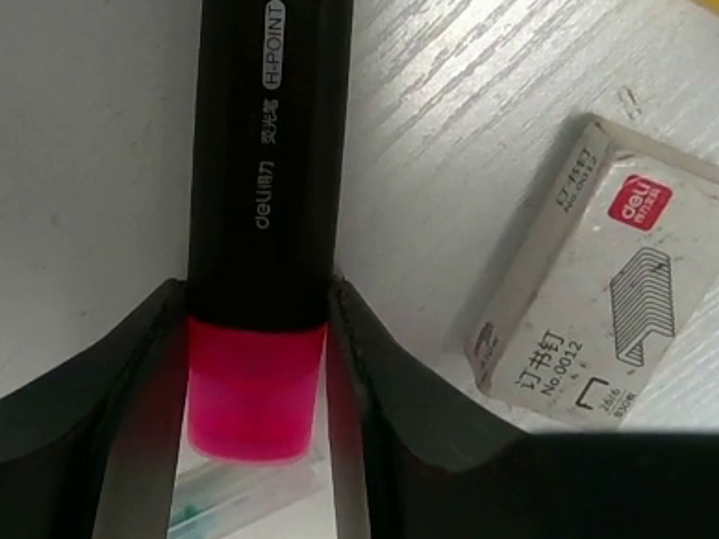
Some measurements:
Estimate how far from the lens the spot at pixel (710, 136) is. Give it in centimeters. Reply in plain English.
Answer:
The spot at pixel (710, 136) sits 14.0 centimetres from the camera.
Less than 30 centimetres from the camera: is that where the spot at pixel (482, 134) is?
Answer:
yes
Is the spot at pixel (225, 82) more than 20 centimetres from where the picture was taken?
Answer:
no
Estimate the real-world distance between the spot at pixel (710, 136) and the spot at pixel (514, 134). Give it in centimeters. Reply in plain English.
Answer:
The vector from the spot at pixel (710, 136) to the spot at pixel (514, 134) has a length of 3.7 centimetres.
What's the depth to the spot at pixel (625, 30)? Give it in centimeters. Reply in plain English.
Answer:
Along the camera's viewing axis, the spot at pixel (625, 30) is 13.0 centimetres out.
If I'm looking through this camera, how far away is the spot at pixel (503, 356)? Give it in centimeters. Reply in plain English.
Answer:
The z-distance from the camera to the spot at pixel (503, 356) is 14.1 centimetres.
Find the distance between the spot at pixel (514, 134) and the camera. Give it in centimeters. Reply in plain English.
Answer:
Along the camera's viewing axis, the spot at pixel (514, 134) is 13.7 centimetres out.
